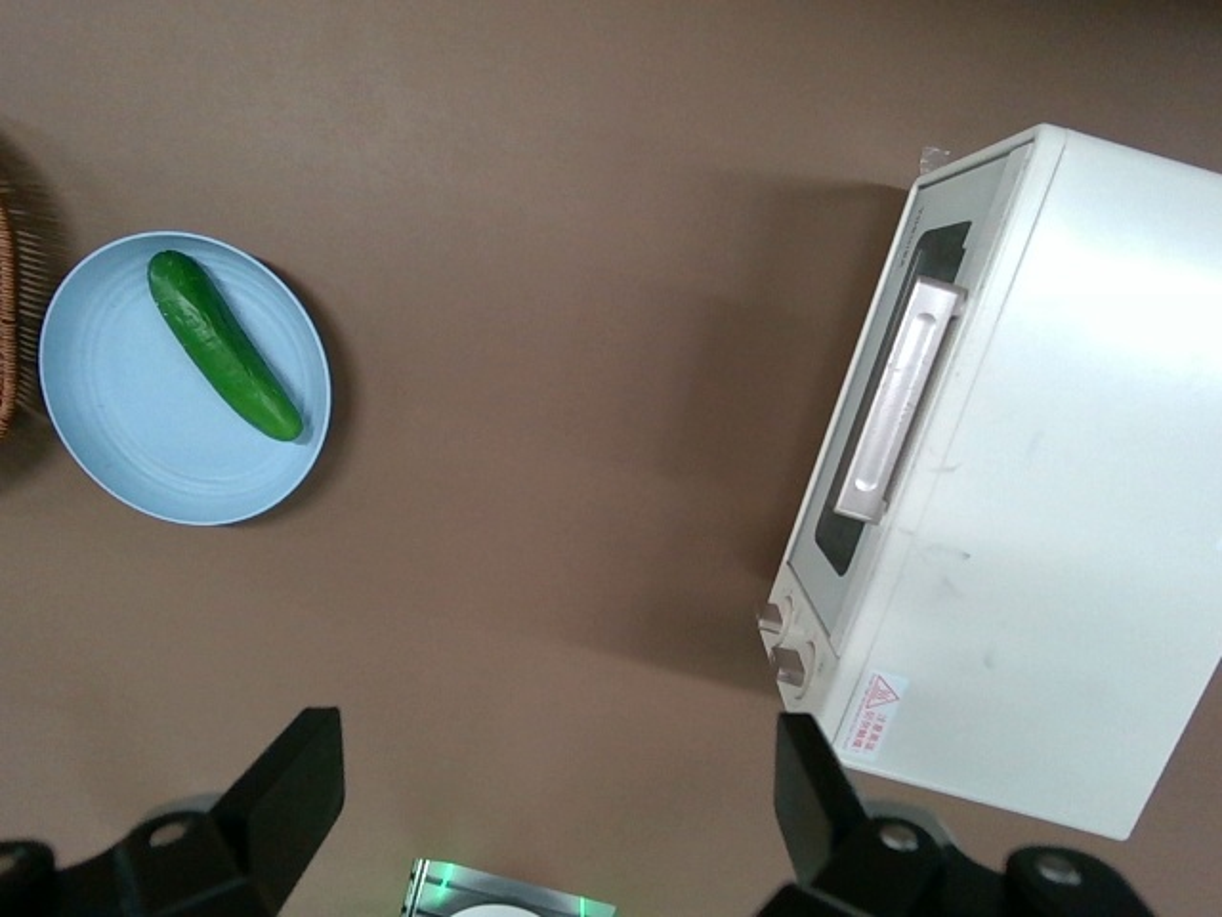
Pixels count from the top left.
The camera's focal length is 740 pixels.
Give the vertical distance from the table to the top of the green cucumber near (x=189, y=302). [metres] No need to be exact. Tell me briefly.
It reaches 0.05 m.

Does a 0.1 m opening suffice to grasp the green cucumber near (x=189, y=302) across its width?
Yes.

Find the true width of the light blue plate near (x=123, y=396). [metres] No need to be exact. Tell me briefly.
Close to 0.22 m.

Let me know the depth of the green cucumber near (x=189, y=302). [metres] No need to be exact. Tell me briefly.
I'd say 0.53 m.

